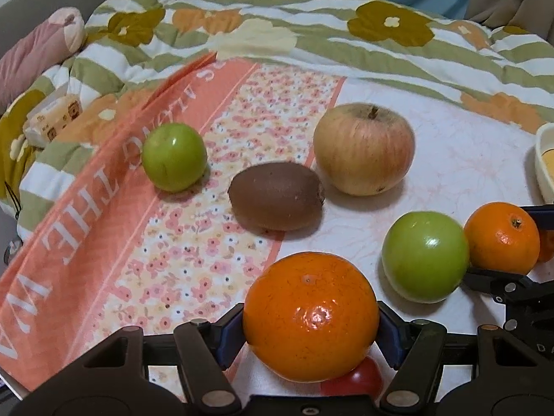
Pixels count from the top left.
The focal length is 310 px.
teleop here, will the orange at (312, 309) fit between the pads at 23 millimeters open?
Options: Yes | No
No
From the small red tomato at (365, 379), how far is the flowered quilt at (505, 74)?
Options: 454 millimeters | 636 millimeters | 891 millimeters | 1249 millimeters
891 millimeters
How do the flowered quilt and the small red tomato at (365, 379) compare, which is closer to the camera?
Options: the flowered quilt | the small red tomato
the small red tomato
